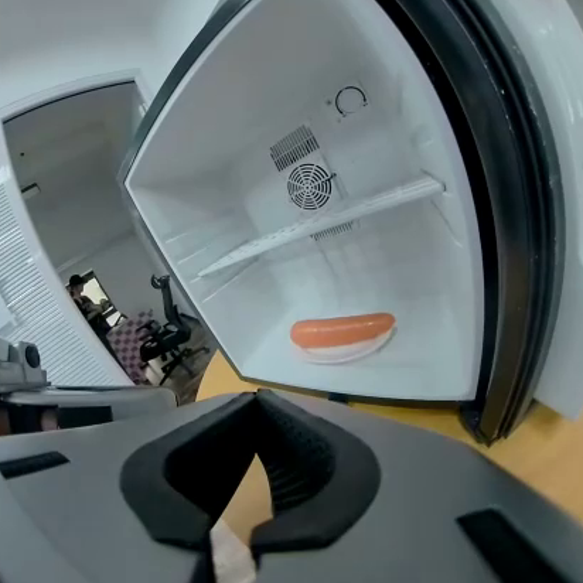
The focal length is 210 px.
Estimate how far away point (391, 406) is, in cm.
23.4
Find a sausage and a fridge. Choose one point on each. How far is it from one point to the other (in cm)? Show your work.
Sausage: at (341, 330), depth ≈ 31.8 cm
Fridge: at (377, 174), depth ≈ 28.0 cm
Offset across the image ≈ 24.4 cm
Depth offset = 31.8 - 28.0 = 3.8 cm
Straight-line distance = sqrt(offset across the image^2 + depth offset^2) = sqrt(24.4^2 + 3.8^2) = 24.7 cm
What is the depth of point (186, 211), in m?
0.37
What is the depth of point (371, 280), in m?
0.38
